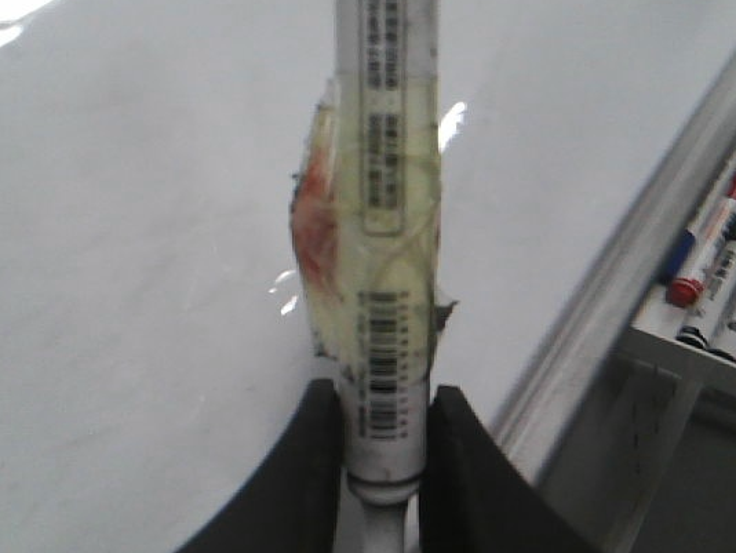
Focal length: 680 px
[request] How far from the camera would you say point <411, 76> is?
[reply] 8.3cm.
[request] depth from camera for point <473, 257>
[reply] 19.2cm.
[request] Can you tell me which is farther away, point <72, 448> or point <587, 226>?
[reply] Point <587, 226>.
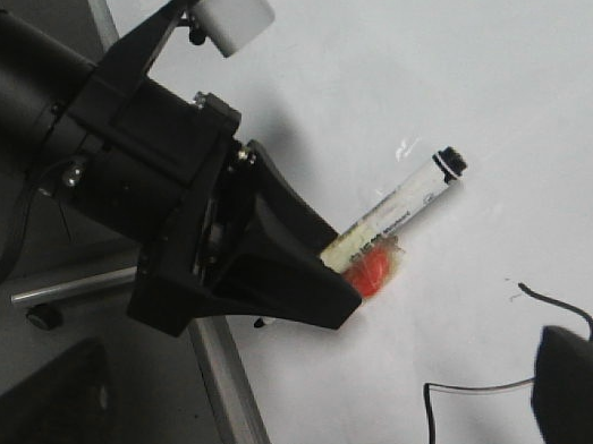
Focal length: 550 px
[request] How far from the camera would you say point <229, 336> is?
[reply] 33.5cm.
[request] depth from camera for point <248, 124>
[reply] 38.0cm.
[request] Can you tell me which is farther away, point <513, 244> or point <345, 56>?
[reply] Point <345, 56>.
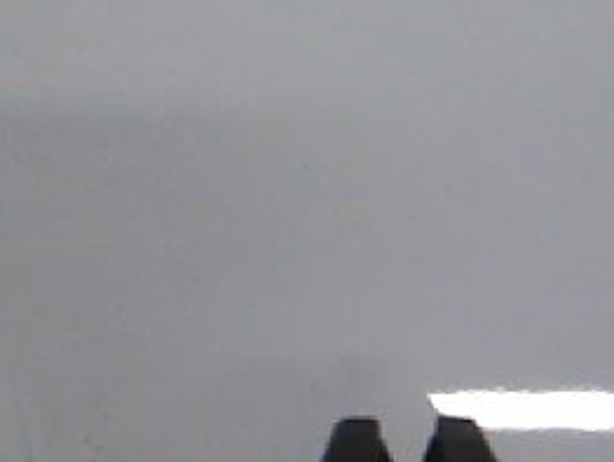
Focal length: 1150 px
[request] How far from the camera would you say point <556, 139> is?
[reply] 17.4cm.
[request] depth from camera for point <507, 420>
[reply] 17.2cm.
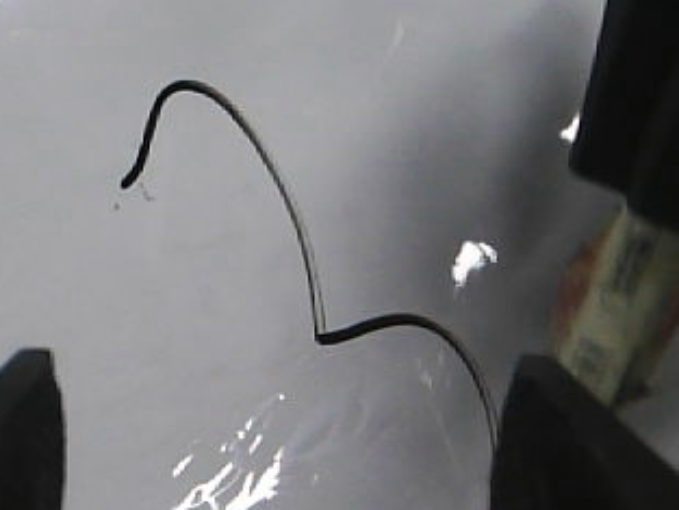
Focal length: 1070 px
[request] How far from the camera would you say point <22, 265> is?
[reply] 24.2cm.
[request] depth from camera for point <172, 192>
[reply] 26.1cm.
